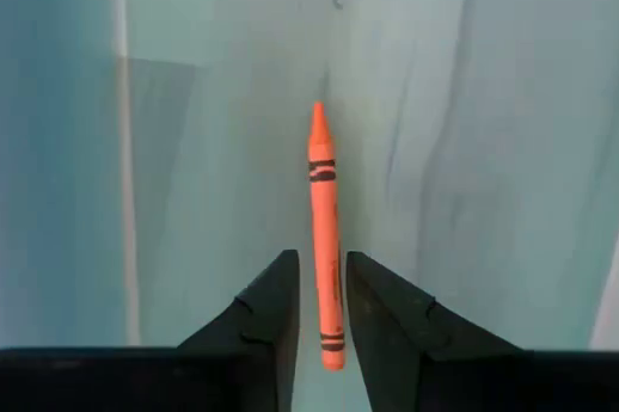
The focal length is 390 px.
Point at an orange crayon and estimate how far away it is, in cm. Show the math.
Pixel: (322, 226)
Edge pixels: (318, 102), (334, 370)
Span in pixels = √((334 − 318)² + (370 − 102)²) = 268 px
Physical span ≈ 9.1 cm
Depth = focal length × physical span ÷ span in pixels = 390 × 9.1 ÷ 268 = 13.2 cm
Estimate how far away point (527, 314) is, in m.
0.137
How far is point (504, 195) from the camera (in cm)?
12.8
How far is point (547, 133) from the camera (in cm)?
12.3
